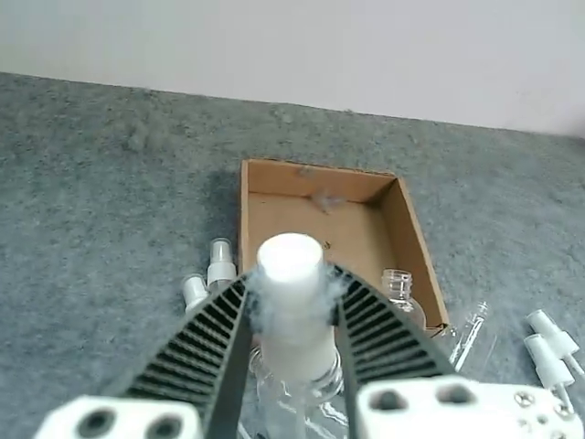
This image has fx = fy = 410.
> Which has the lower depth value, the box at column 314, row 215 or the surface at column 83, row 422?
The surface at column 83, row 422
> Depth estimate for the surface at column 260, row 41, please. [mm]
Roughly 499mm
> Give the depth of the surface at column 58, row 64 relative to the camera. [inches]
Roughly 19.9in
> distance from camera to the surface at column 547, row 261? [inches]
Roughly 19.2in
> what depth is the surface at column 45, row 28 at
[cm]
Roughly 46.7cm
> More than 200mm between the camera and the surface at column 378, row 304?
No
